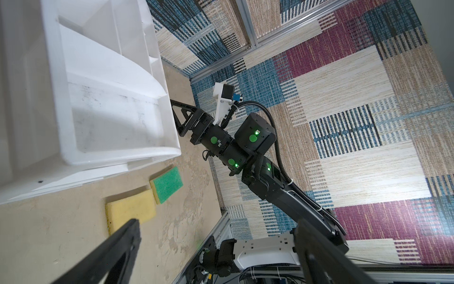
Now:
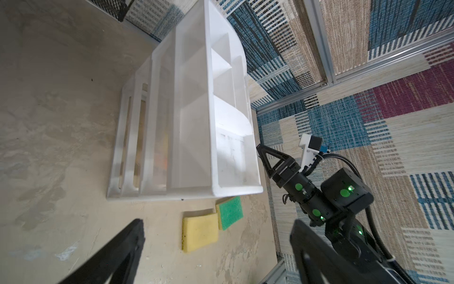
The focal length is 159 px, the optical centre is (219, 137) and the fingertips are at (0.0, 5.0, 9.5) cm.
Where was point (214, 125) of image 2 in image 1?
[61, 66]
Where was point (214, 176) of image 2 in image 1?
[66, 138]
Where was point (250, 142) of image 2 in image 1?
[166, 104]
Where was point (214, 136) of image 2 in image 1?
[60, 81]
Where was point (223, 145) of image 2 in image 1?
[124, 108]
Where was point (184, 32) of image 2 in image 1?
out of view
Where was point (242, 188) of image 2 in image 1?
[138, 151]
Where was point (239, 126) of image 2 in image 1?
[146, 85]
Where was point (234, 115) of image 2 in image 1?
[126, 67]
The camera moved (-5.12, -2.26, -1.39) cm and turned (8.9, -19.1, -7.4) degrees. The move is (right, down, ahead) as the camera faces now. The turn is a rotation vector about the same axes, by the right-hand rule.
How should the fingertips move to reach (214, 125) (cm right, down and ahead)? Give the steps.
In image 1: (61, 66)
Lens distortion: small
Corrected for the turn = (61, 66) rotated by (-8.9, 19.1, 7.4) degrees = (153, 93)
Shift in x = 153 - 214 = -61 px
Pixels from centre = 153 - 219 = -66 px
Depth = (focal length · move right - pixels from centre · move ahead) / shift = (159 · (-5.12) - (-66) · (-1.39)) / (-61) = (-814.08 - 91.74) / (-61) = -905.82 / (-61) = 14.8 cm
Right of the camera = (x - centre x) · depth / focal length = (214 - 219) · 14.8 / 159 = -0.5 cm
Down from the camera = (y - centre y) · depth / focal length = (125 - 137) · 14.8 / 159 = -1.1 cm
Offset = (right, down, depth) - fingertips = (-0.5, -1.1, 14.8) - (0.0, 5.0, 9.5) = (-0.5, -6.1, 5.3) cm
Is that point where the fingertips would close? no
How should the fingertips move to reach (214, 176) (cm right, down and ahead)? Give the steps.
In image 1: (66, 138)
Lens distortion: small
Corrected for the turn = (66, 138) rotated by (-8.9, 19.1, 7.4) degrees = (145, 147)
Shift in x = 145 - 214 = -69 px
Pixels from centre = 145 - 219 = -74 px
Depth = (focal length · move right - pixels from centre · move ahead) / shift = (159 · (-5.12) - (-74) · (-1.39)) / (-69) = (-814.08 - 102.86) / (-69) = -916.94 / (-69) = 13.3 cm
Right of the camera ≈ -0.4 cm
Down from the camera ≈ 3.0 cm
Offset = (right, down, depth) - fingertips = (-0.4, 3.0, 13.3) - (0.0, 5.0, 9.5) = (-0.4, -2.0, 3.8) cm
Is that point where the fingertips would close? no
